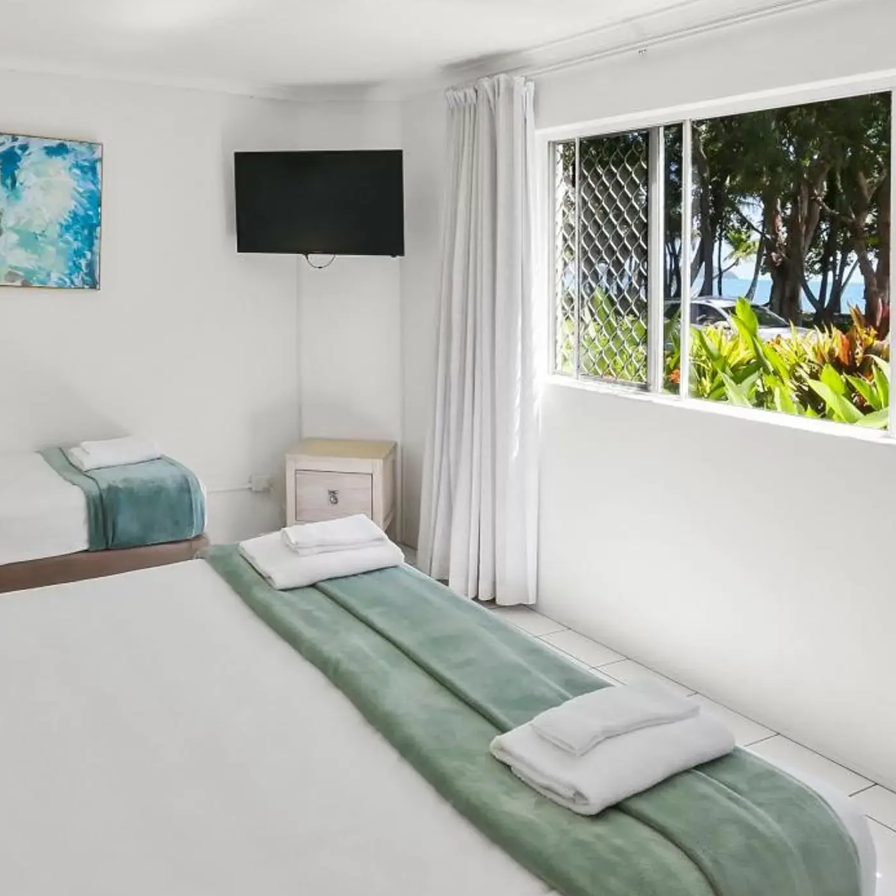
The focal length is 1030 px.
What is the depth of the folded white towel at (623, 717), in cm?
189.3
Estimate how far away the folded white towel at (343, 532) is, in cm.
306.2
